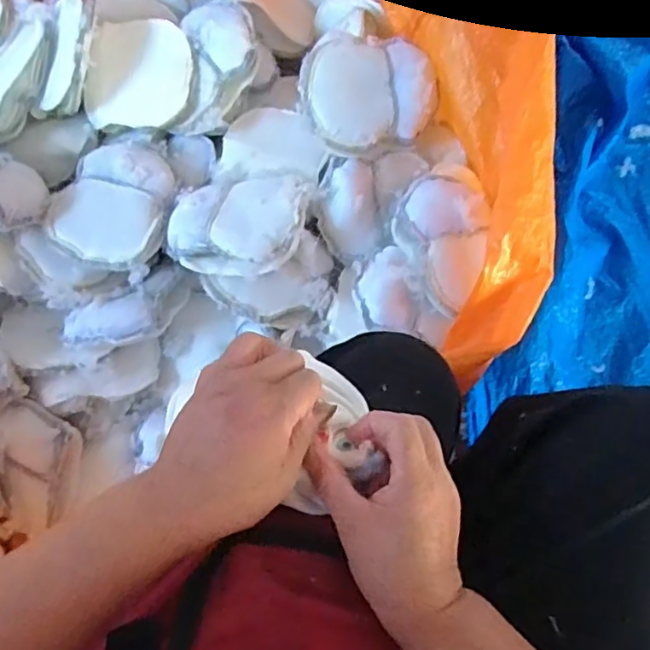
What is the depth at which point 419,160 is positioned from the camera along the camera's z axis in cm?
78.1

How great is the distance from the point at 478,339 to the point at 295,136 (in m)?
0.379

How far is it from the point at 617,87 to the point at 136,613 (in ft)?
3.163

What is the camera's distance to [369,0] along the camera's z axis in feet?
2.652

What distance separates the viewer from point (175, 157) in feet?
2.541

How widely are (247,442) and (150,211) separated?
467mm

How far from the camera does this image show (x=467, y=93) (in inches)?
28.46

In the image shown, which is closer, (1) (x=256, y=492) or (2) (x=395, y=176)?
(1) (x=256, y=492)

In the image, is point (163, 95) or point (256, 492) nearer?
point (256, 492)

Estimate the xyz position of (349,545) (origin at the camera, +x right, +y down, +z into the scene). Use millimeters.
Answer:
(15, 133, 359)

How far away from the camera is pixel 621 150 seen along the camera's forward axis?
0.956 metres

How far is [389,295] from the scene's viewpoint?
0.694 m

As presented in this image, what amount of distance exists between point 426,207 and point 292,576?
1.532 feet

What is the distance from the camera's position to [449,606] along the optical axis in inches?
13.42

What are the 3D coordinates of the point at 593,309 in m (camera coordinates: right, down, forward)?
(0.389, -0.023, 0.863)

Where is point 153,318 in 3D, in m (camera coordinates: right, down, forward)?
(-0.205, -0.008, 0.711)

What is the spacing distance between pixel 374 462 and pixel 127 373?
47.0 centimetres

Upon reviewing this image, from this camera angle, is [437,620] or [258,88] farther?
[258,88]

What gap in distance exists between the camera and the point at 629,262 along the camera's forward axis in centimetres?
86.3

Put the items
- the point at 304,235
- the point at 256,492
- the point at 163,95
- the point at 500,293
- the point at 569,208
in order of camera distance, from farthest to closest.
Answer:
1. the point at 569,208
2. the point at 163,95
3. the point at 304,235
4. the point at 500,293
5. the point at 256,492

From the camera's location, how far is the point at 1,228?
68.3cm

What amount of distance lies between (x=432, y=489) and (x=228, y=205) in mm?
478

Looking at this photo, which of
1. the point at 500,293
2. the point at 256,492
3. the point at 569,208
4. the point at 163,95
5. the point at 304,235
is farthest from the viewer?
the point at 569,208
